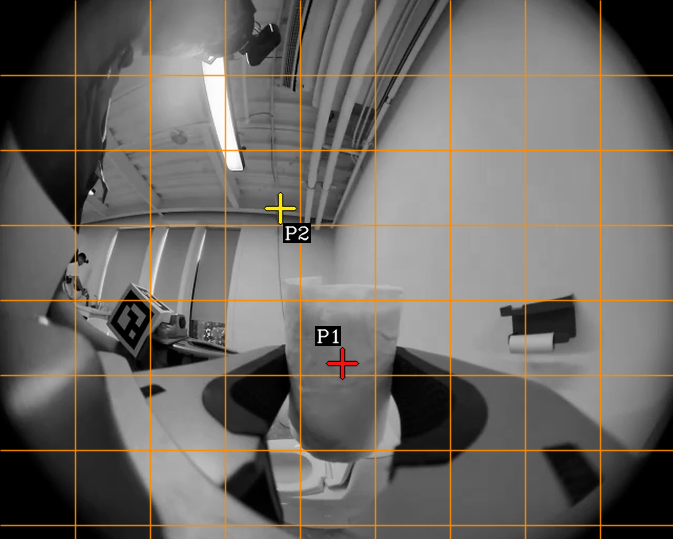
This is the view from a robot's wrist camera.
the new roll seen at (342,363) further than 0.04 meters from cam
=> Yes
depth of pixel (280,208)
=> Approx. 2.28 meters
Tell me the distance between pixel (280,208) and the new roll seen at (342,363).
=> Approx. 2.57 meters
